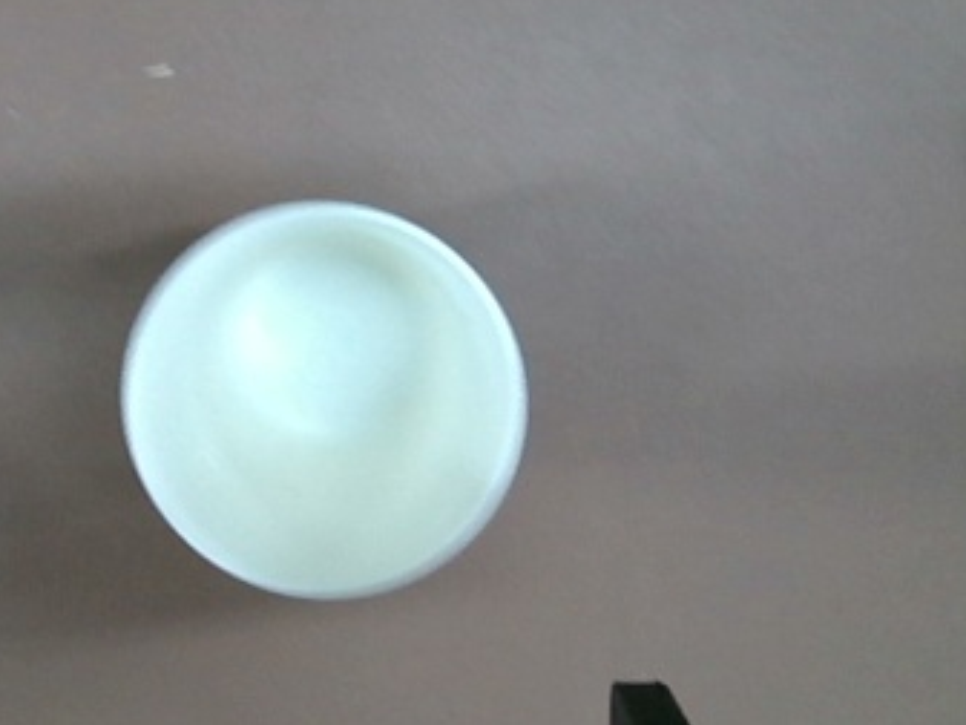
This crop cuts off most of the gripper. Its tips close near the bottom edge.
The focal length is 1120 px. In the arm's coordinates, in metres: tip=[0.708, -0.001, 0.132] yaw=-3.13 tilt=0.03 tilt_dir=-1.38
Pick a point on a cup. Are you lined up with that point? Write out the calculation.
Cup: pixel (323, 401)
Where the gripper would land: (297, 584)
Gap right in the image ≈ 0.003 m
Gap up in the image ≈ 0.026 m
Image right, in the arm's axes = (cos(yaw), sin(yaw)) = (cos(-3.13), sin(-3.13)) = (-1.000, -0.012)
Image up, in the arm's axes = (-sin(yaw), cos(yaw)) = (0.012, -1.000)
Move = gap right * image right + gap up * image up = 0.003 * (-1.000, -0.012) + 0.026 * (0.012, -1.000) = (-0.003, -0.026) m
Target = tip + move = (0.708, -0.001) + (-0.003, -0.026) = (0.705, -0.027) m
Length of the move = sqrt((-0.003)^2 + (-0.026)^2) = 0.026 m
Lined up (within 0.02 m)? 0.026 >= 0.02, so no
